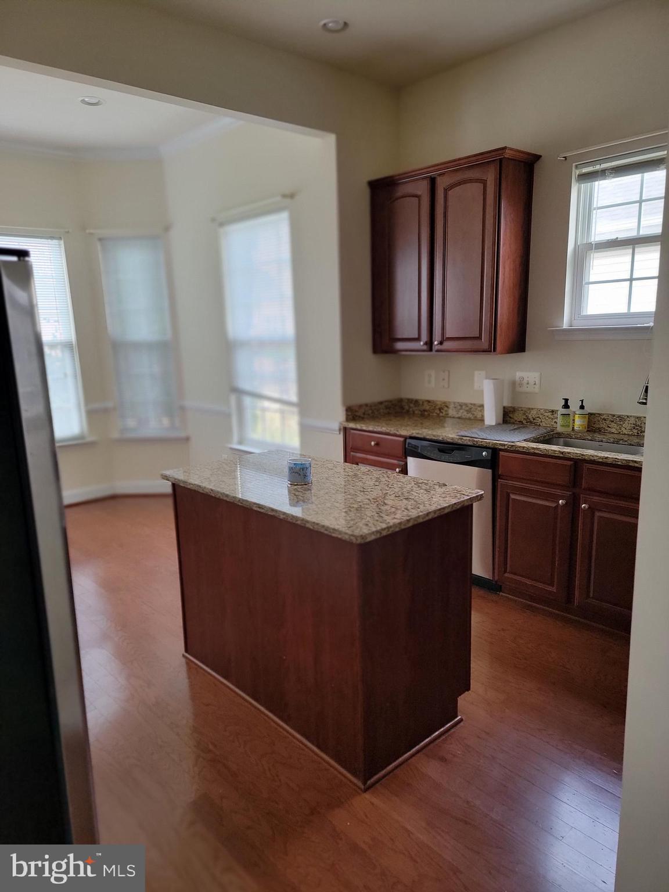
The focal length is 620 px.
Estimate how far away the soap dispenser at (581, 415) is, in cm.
350.0
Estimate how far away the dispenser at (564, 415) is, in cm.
355.4
